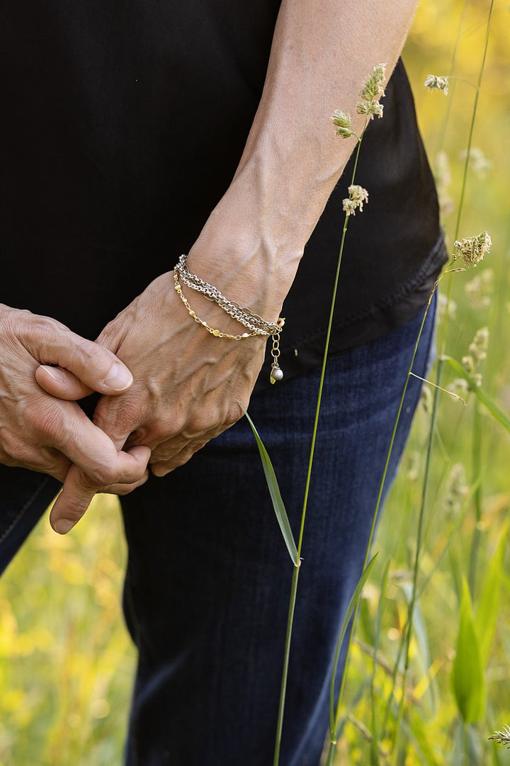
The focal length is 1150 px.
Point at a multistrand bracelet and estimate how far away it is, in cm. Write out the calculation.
Pixel: (232, 312)
Edge pixels: (173, 268), (282, 371)
Size in pixels = √((282 - 173)² + (371 - 268)²) = 150 px
Actual size ≈ 8.2 cm
Distance = focal length × actual size / size in pixels = 1150 × 8.2 / 150 = 62.9 cm
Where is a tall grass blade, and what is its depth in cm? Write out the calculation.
Pixel: (340, 642)
Edge pixels: (331, 738), (375, 553)
Size in pixels = √((375 - 331)² + (738 - 553)²) = 190 px
Actual size ≈ 10.5 cm
Distance = focal length × actual size / size in pixels = 1150 × 10.5 / 190 = 63.6 cm
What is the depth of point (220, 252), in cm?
62.2
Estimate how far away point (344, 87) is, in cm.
62.3
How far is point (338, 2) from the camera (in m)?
0.621
